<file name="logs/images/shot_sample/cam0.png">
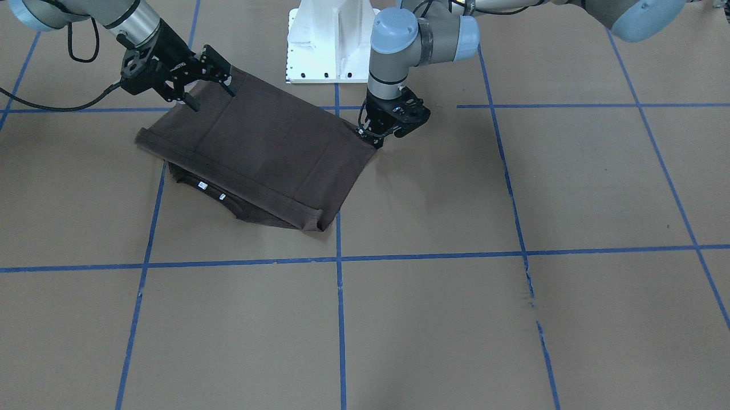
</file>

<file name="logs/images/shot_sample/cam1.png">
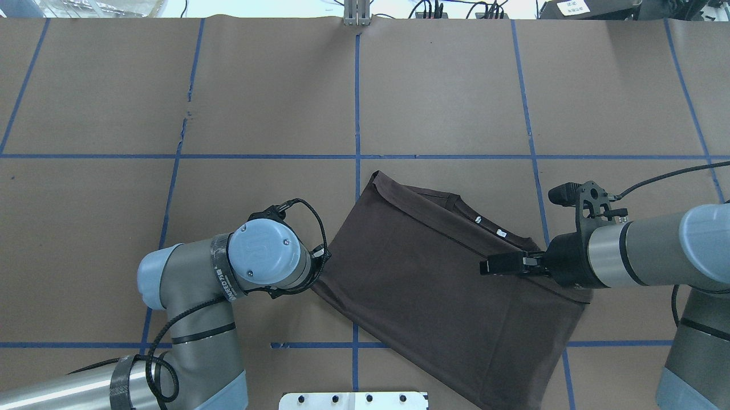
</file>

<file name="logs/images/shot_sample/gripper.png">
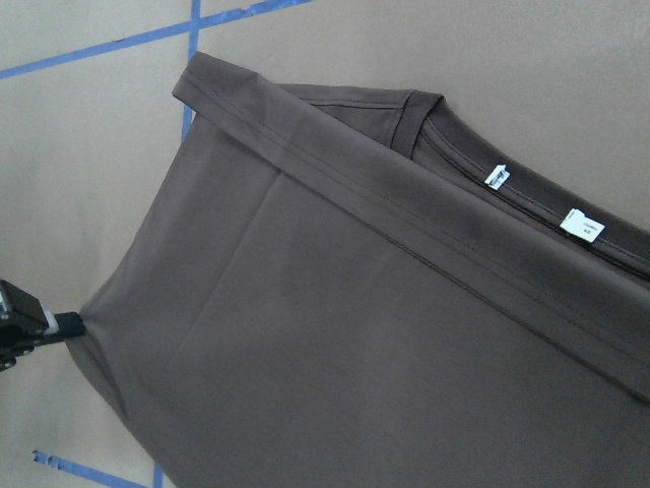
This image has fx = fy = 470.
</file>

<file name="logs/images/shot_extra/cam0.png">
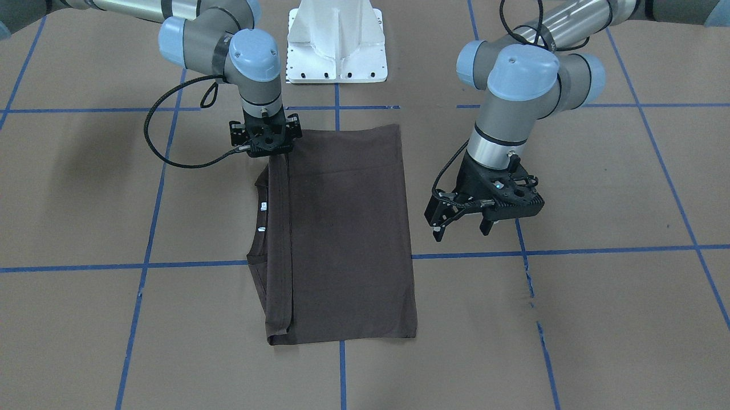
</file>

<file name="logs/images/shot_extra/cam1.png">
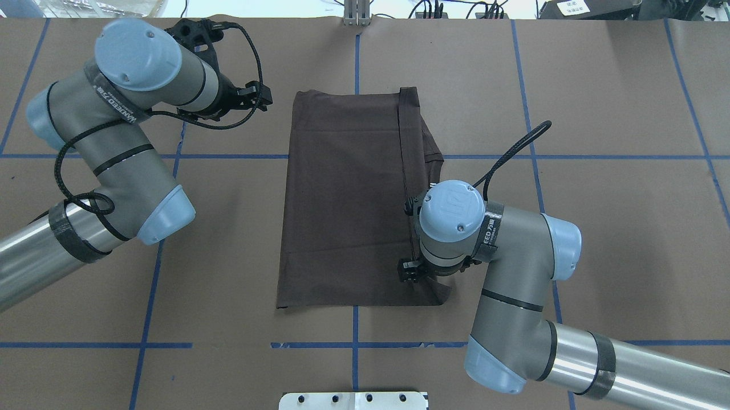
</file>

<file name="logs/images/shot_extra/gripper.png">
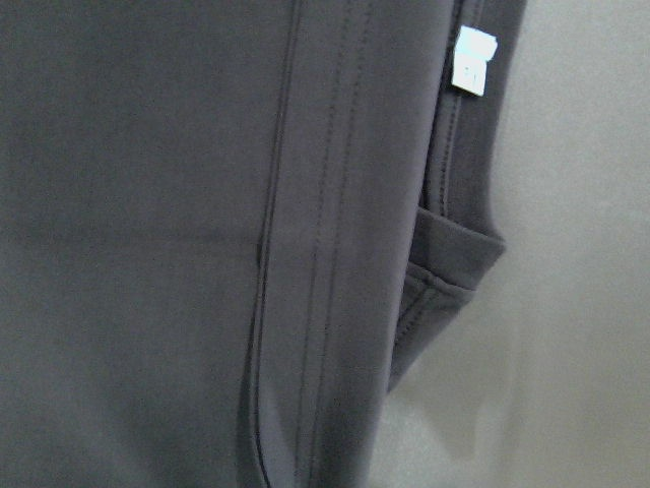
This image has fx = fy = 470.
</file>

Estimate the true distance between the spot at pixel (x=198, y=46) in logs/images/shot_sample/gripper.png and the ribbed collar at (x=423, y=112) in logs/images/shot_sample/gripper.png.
212 millimeters.

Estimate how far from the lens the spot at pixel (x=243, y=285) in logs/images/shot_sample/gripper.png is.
354 millimeters.

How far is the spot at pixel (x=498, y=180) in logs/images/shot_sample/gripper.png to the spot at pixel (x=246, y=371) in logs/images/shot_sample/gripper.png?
218 millimeters.

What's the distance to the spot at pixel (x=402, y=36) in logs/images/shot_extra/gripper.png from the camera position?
143 millimeters.

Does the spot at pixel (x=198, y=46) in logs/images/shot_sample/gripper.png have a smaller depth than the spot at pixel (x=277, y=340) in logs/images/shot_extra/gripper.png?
No.

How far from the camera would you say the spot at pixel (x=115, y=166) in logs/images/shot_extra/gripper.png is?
143 millimeters.

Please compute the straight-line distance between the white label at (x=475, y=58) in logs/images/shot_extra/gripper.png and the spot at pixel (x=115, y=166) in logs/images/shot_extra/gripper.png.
117 millimeters.

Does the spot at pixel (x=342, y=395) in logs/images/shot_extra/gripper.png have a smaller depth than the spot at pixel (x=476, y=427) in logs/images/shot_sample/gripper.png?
Yes.

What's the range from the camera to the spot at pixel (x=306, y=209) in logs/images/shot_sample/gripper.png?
336 millimeters.

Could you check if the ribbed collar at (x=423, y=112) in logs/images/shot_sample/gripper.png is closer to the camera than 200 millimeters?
No.

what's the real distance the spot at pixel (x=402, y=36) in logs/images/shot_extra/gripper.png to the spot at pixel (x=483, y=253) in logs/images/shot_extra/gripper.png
72 millimeters.

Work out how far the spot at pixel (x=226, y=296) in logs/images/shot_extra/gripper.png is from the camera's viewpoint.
149 millimeters.

